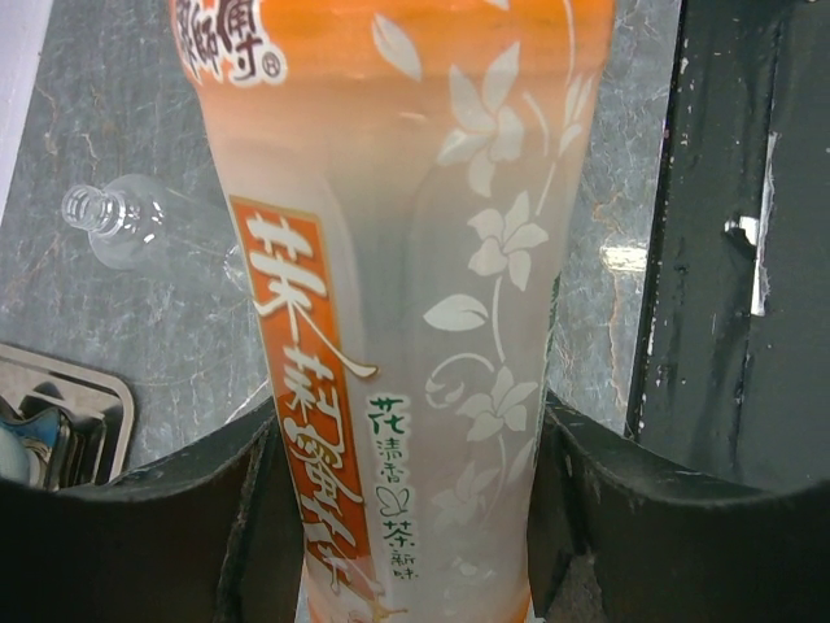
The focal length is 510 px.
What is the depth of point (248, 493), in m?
0.081
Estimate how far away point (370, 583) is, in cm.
9.8
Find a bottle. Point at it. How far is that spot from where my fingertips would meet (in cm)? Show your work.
Where the fingertips would meet: at (416, 377), depth ≈ 14.9 cm
Bottle: at (162, 234), depth ≈ 34.0 cm
Forward = object depth - fingertip depth = 34.0 - 14.9 = 19.1 cm
Right of the fingertips ≈ -17.3 cm
Down from the fingertips ≈ -7.2 cm
Total distance = sqrt(forward^2 + right^2 + down^2) = sqrt(19.1^2 + (-17.3)^2 + (-7.2)^2) = 26.8 cm
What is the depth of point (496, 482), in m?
0.089
